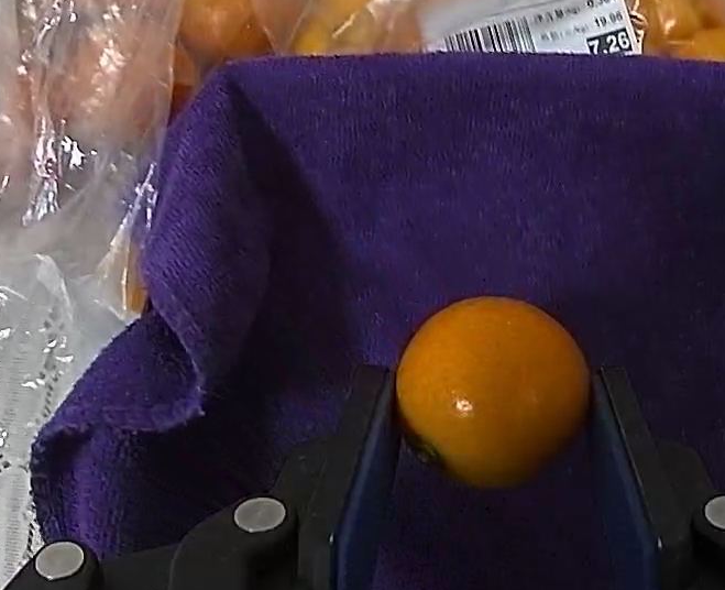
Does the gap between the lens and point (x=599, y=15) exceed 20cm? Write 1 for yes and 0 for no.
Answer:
0
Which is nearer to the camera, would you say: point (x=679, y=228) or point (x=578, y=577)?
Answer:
Point (x=578, y=577).
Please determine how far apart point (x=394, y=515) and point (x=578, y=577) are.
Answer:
Roughly 4.0cm.
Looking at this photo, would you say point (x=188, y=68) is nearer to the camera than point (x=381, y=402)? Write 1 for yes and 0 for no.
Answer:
0
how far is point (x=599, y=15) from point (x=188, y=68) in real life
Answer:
Roughly 11.1cm.
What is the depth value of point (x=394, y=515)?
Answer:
Roughly 13.9cm.
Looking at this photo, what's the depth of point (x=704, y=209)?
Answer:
Roughly 16.0cm.
